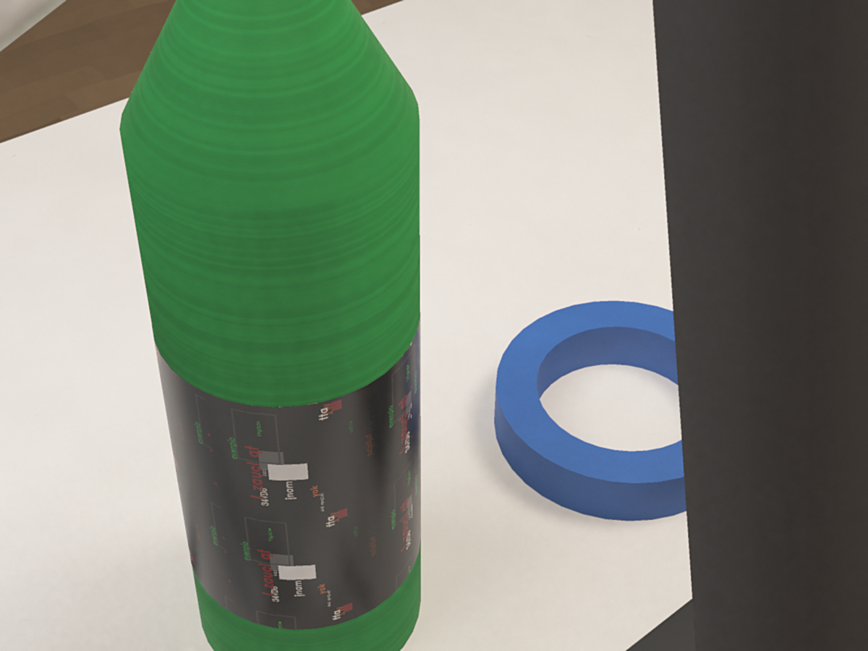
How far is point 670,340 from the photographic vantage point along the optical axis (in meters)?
0.683

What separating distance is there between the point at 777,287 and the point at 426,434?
455 millimetres

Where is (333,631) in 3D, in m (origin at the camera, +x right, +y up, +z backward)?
(-0.036, -0.111, -0.551)

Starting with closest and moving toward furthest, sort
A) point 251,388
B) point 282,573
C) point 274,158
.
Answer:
point 274,158
point 251,388
point 282,573

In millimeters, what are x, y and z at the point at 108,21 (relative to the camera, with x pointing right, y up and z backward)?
(-546, 510, -2549)

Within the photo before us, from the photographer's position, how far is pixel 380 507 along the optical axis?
0.520 meters

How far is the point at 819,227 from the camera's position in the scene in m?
0.215

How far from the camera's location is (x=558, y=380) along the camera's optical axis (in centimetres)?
69.7

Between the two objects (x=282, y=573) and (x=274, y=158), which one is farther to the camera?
(x=282, y=573)

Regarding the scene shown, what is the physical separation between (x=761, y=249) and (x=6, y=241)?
0.609 m

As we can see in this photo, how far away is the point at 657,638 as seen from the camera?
1.899ft

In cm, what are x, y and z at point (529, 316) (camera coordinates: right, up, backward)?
(4.6, 0.4, -72.9)

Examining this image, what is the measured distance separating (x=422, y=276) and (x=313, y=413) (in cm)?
28.3

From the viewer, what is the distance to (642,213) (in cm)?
78.7

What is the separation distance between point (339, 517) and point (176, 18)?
18.0 cm

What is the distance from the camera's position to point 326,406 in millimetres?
472

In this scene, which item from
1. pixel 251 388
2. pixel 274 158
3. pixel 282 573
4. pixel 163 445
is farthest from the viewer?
pixel 163 445

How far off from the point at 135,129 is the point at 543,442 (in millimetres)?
265

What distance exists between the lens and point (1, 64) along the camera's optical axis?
2.454m

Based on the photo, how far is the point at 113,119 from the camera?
33.30 inches

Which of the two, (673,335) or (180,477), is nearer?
(180,477)

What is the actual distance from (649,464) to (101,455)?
23.6 cm
